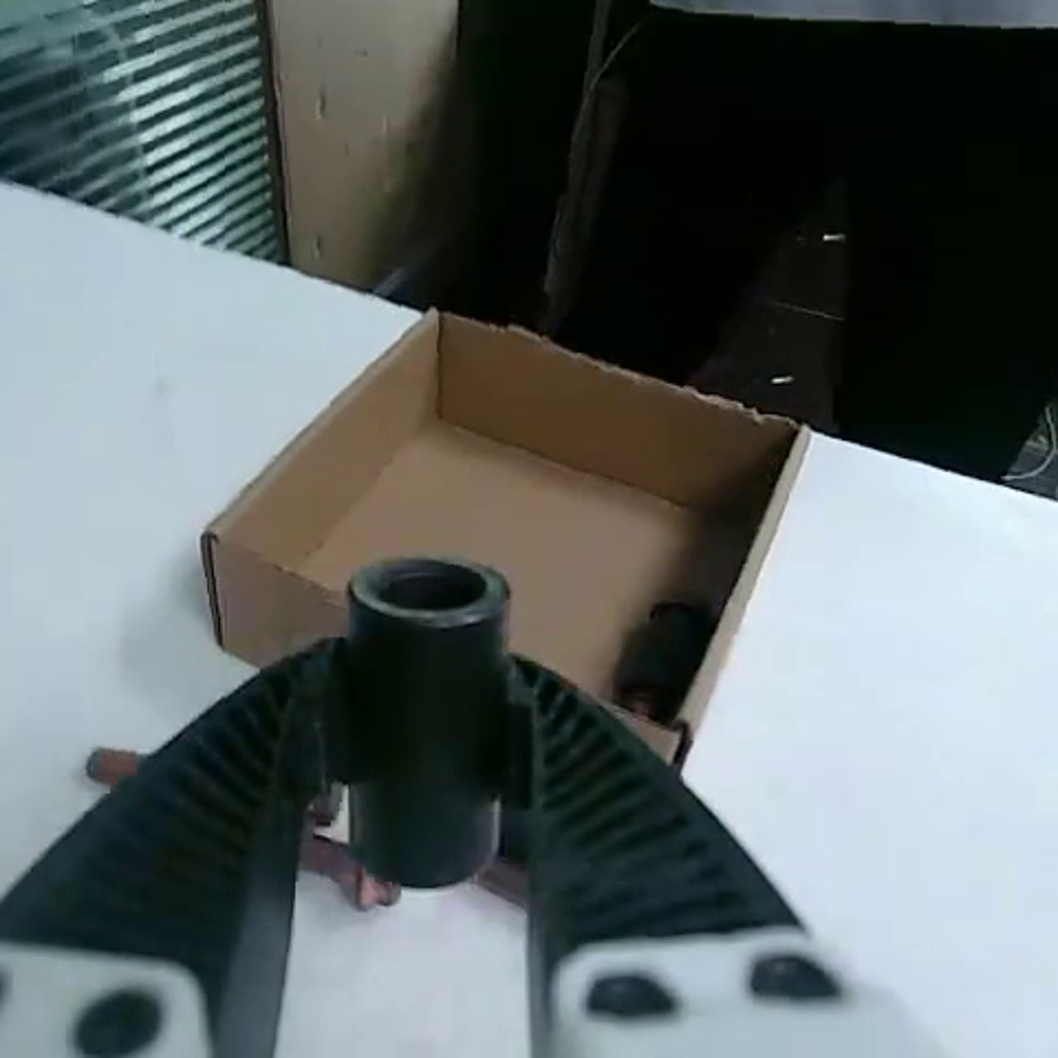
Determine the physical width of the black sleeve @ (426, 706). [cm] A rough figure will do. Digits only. 3
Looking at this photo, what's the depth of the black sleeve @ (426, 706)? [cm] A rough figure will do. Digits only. 12
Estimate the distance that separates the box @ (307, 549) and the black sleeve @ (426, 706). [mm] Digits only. 239
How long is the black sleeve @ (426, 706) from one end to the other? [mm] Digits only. 45
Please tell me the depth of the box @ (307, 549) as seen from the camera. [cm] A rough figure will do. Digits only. 36
